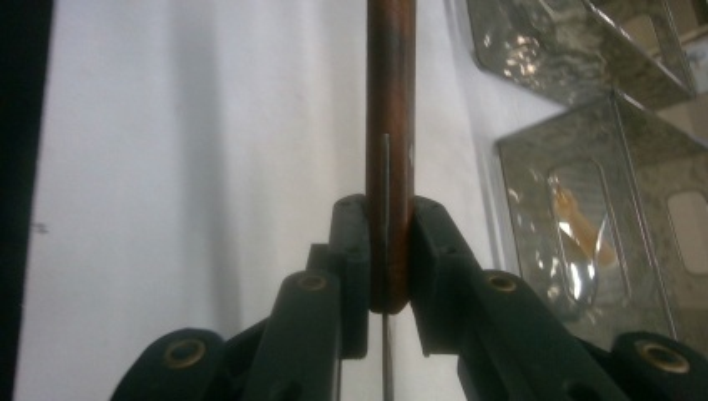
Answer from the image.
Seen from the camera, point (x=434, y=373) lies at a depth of 17.9 cm.
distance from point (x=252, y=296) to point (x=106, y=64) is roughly 9.5 cm
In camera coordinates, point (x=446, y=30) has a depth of 25.6 cm.
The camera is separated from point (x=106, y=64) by 12.2 cm.
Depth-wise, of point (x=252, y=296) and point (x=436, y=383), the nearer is point (x=252, y=296).
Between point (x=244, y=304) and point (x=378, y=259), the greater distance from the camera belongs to point (x=244, y=304).
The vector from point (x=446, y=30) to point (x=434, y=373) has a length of 22.1 cm.
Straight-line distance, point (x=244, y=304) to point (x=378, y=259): 6.9 cm.
